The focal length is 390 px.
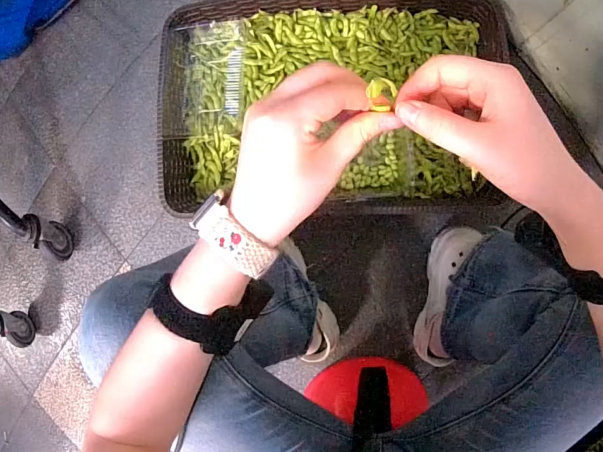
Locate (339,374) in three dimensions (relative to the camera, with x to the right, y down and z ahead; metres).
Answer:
(0.075, 0.303, 0.749)

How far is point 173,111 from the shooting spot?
2.205ft

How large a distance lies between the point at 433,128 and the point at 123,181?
75.1 centimetres

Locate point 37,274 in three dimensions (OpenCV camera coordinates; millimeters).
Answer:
(-706, 118, 855)

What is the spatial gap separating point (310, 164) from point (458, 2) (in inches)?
25.35

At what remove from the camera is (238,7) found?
0.639 metres

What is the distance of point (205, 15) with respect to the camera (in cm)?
65.4

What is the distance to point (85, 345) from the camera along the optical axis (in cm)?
28.7

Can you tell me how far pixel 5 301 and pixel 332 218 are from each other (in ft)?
3.275

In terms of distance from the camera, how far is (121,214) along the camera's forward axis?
2.595 ft

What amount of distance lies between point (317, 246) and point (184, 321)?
484 mm

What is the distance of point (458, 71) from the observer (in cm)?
18.8

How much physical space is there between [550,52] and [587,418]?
62.9cm

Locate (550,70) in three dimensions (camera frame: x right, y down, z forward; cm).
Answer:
(48.8, -32.0, 61.2)

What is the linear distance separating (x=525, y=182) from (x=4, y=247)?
3.958 ft

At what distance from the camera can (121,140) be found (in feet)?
2.561

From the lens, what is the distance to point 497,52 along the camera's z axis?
2.084ft

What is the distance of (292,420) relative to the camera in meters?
0.385
